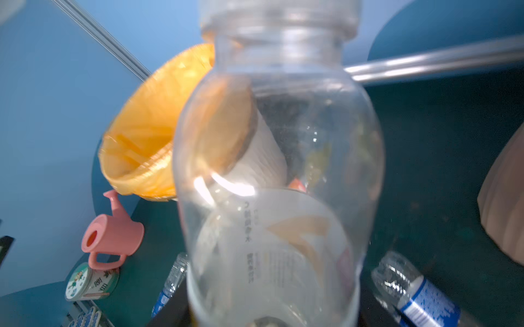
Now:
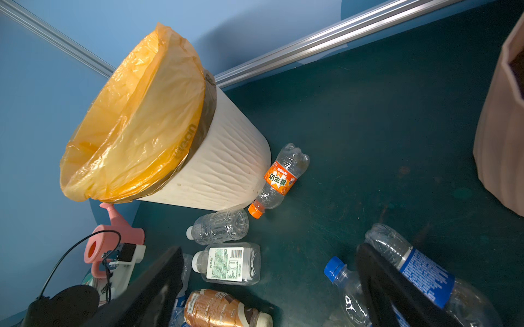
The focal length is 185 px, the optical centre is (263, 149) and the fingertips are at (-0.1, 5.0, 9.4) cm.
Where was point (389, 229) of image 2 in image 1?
[402, 258]
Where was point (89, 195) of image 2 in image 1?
[134, 190]
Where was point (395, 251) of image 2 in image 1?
[406, 278]
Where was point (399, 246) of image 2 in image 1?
[411, 274]
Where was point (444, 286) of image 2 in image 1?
[452, 315]
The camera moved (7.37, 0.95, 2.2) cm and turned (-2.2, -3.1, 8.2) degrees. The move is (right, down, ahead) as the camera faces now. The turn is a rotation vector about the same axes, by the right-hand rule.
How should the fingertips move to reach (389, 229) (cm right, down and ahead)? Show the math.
In image 1: (402, 258)
Lens distortion: small
Without the rotation = (402, 258) rotated by (2.2, 3.1, -8.2) degrees = (430, 231)
Parallax in x = 430 - 389 = 41 px
Pixels from centre = 430 - 263 = 167 px
Depth = (focal length · move right - pixels from centre · move ahead) / parallax = (185 · 7.37 - 167 · 2.2) / 41 = (1363.45 - 367.4) / 41 = 996.05 / 41 = 24.3 cm
Right of the camera ≈ 16.7 cm
Down from the camera ≈ 9.9 cm
Offset = (right, down, depth) - fingertips = (16.7, 9.9, 24.3) - (-0.1, 5.0, 9.4) = (16.8, 4.9, 14.9) cm
Between the fingers? no
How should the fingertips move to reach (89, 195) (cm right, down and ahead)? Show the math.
In image 1: (134, 190)
Lens distortion: small
Without the rotation = (134, 190) rotated by (2.2, 3.1, -8.2) degrees = (156, 198)
Parallax in x = 156 - 89 = 67 px
Pixels from centre = 156 - 263 = -107 px
Depth = (focal length · move right - pixels from centre · move ahead) / parallax = (185 · 7.37 - (-107) · 2.2) / 67 = (1363.45 - (-235.4)) / 67 = 1598.85 / 67 = 23.9 cm
Right of the camera ≈ -22.6 cm
Down from the camera ≈ 5.7 cm
Offset = (right, down, depth) - fingertips = (-22.6, 5.7, 23.9) - (-0.1, 5.0, 9.4) = (-22.5, 0.7, 14.5) cm
Between the fingers? no
